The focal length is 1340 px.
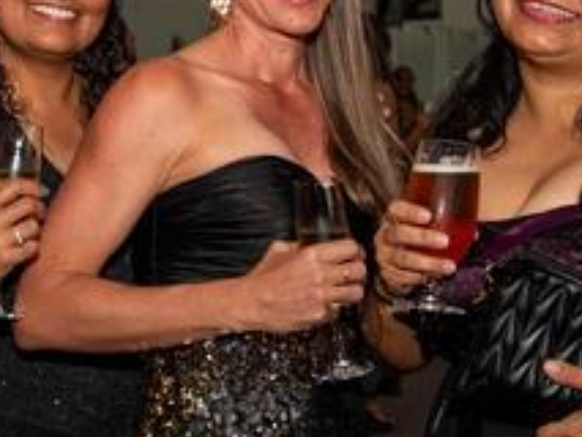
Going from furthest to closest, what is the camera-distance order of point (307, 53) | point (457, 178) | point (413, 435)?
point (413, 435) → point (307, 53) → point (457, 178)

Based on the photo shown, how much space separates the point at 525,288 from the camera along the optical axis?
2.13 metres

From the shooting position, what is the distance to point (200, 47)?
222 centimetres

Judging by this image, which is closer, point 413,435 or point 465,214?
point 465,214

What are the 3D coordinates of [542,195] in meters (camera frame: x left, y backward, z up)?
(-0.40, -2.25, 0.04)

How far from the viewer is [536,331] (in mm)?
2123

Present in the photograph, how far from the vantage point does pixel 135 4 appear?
41.1 feet

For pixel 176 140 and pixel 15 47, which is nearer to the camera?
pixel 176 140

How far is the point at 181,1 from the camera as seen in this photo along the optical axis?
13562 millimetres

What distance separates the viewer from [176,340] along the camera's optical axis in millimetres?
2006

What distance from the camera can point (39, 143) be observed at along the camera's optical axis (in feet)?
6.91

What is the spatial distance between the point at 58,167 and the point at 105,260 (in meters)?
0.36

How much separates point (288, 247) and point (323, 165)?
393 mm

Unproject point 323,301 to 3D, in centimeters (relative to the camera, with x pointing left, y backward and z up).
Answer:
(-4, -187, -11)

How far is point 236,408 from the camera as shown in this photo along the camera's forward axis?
2.08m

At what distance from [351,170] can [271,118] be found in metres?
0.18

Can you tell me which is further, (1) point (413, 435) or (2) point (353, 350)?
(1) point (413, 435)

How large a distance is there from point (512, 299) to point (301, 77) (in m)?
0.53

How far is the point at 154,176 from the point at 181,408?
359 millimetres

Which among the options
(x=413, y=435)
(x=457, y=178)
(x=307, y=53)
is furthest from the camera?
(x=413, y=435)

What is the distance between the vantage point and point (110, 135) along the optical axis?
2044mm

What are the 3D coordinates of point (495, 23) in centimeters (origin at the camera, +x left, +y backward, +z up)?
(-35, -239, 34)

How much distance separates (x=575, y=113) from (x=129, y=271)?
2.61ft
